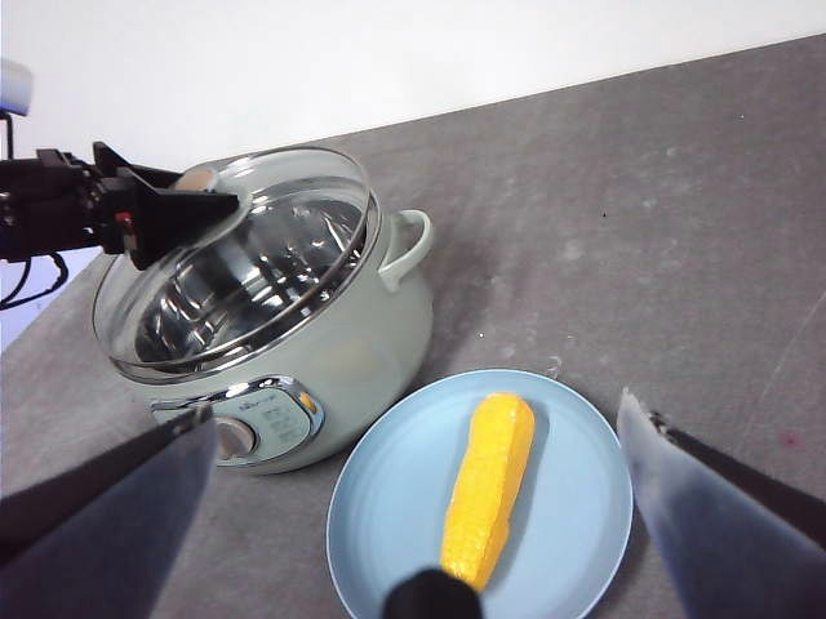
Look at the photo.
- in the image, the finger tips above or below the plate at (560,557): above
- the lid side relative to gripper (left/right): left
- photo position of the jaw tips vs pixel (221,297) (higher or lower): lower
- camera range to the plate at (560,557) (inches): 13.5
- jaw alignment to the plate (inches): 3.2 to the right and 7.4 down
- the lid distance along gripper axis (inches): 15.5
